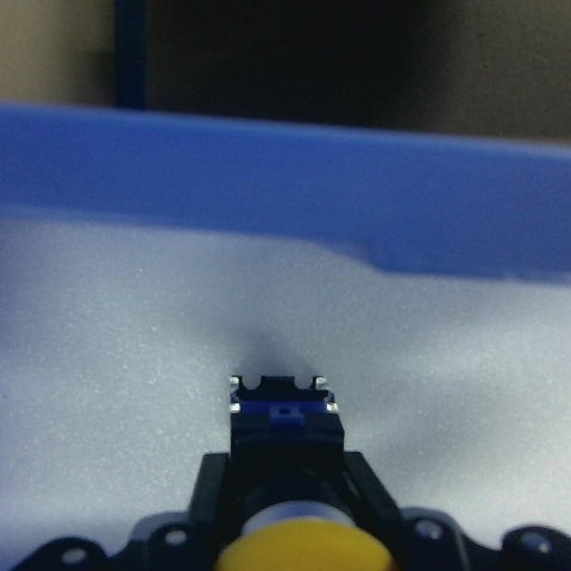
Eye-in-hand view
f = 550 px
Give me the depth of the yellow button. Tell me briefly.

Roughly 104 mm from the viewpoint.

